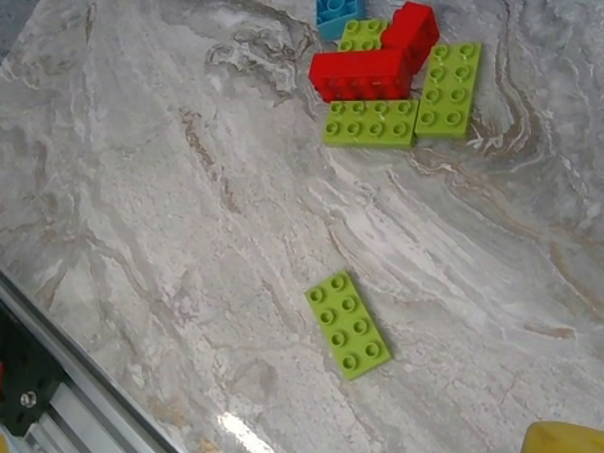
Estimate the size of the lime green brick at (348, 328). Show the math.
Actual span ≈ 6.3 cm
Edges: (323, 281), (370, 369)
Span in pixels = √((370 − 323)² + (369 − 281)²) = 100 px
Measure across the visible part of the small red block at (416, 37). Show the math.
Actual span ≈ 3.2 cm
Edges: (392, 21), (430, 47)
Span in pixels = √((430 − 392)² + (47 − 21)²) = 46 px
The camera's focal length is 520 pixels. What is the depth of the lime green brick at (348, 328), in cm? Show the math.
Depth = focal length × actual span / span in pixels = 520 × 6.3 / 100 = 32.8 cm
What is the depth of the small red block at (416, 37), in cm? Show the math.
Depth = focal length × actual span / span in pixels = 520 × 3.2 / 46 = 36.2 cm
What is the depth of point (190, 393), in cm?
37.7
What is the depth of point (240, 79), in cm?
43.1
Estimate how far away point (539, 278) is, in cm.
28.9
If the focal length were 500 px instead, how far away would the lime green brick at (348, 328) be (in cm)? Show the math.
Depth = focal length × actual span / span in pixels = 500 × 6.3 / 100 = 31.5 cm
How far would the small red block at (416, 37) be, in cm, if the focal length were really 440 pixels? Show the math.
Depth = focal length × actual span / span in pixels = 440 × 3.2 / 46 = 30.6 cm
